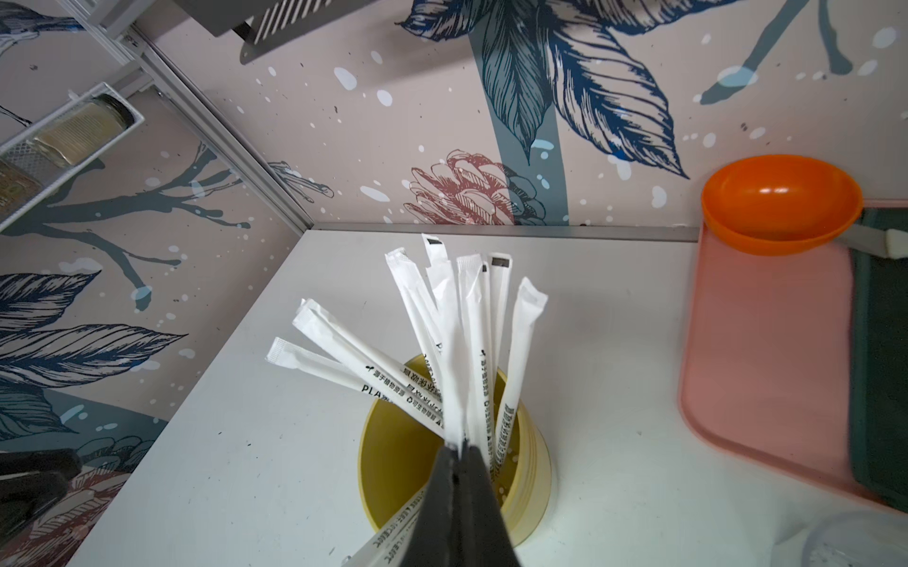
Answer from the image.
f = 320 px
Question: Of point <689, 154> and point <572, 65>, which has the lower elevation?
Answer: Point <689, 154>

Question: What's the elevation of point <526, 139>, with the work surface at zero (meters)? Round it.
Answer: 0.11 metres

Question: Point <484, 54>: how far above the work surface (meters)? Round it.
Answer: 0.21 metres

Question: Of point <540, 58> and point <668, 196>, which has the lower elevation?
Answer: Point <668, 196>

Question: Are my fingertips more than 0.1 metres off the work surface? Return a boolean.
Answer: True

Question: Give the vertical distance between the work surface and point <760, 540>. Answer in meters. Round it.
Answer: 0.00 metres

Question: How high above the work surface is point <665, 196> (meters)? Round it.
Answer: 0.02 metres

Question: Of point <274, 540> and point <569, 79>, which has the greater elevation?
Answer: Point <569, 79>

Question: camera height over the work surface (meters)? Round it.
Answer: 0.35 metres

